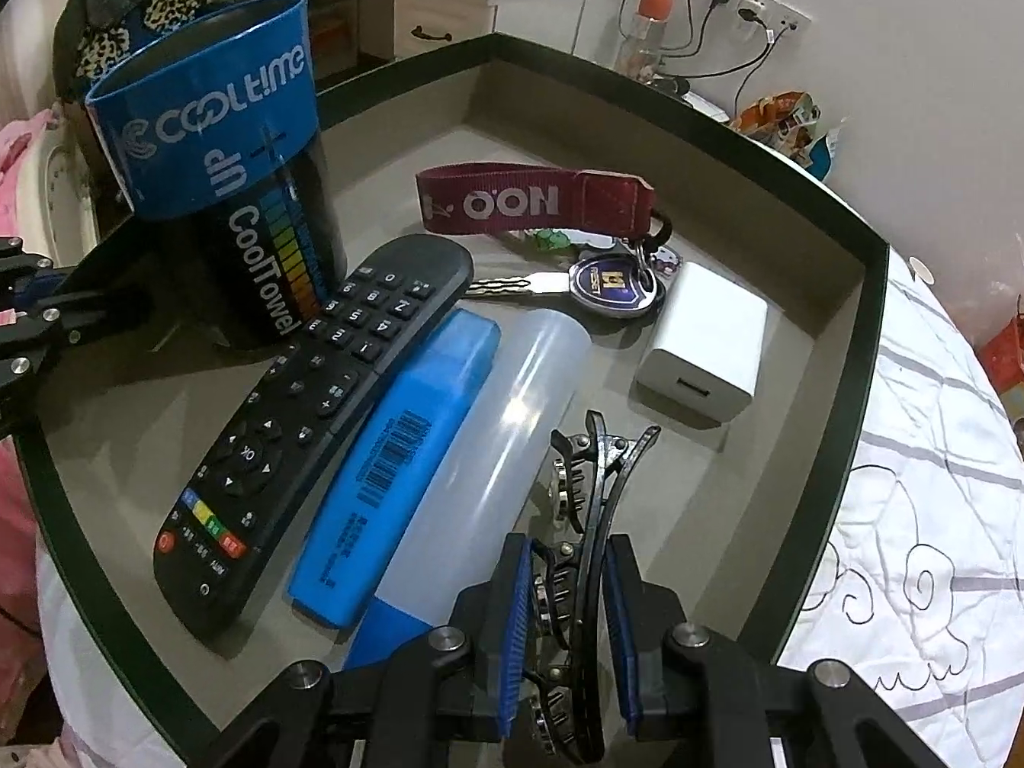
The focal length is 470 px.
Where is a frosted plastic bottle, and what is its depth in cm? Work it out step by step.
Position in the image: (473, 502)
Opposite edges: (432, 479), (515, 521)
Apparent size = sqrt((515 - 432)^2 + (521 - 479)^2) = 93 px
Physical size ≈ 2.6 cm
Depth = focal length * physical size / apparent size = 470 * 2.6 / 93 = 13.1 cm
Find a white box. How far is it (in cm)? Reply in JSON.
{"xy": [706, 348], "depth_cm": 15.6}
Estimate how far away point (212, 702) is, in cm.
9.2
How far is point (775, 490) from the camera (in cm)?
14.6
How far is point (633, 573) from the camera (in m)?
0.099
